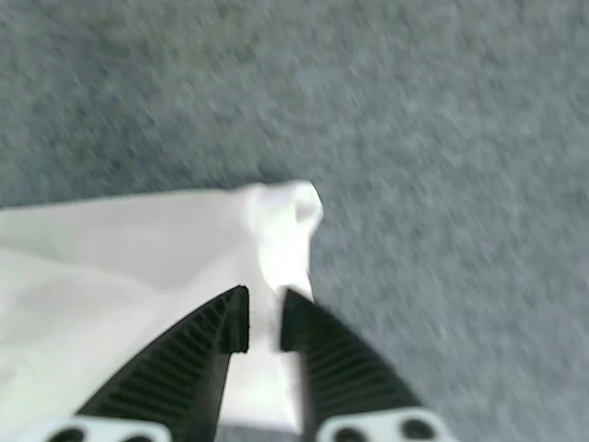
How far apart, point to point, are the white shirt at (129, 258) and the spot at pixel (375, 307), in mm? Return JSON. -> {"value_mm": 119}
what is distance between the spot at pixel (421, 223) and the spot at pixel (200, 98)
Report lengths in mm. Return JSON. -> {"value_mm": 125}
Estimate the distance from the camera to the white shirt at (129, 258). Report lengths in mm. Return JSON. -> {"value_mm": 202}
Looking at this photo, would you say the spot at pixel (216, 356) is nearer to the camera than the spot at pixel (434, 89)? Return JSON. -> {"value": true}
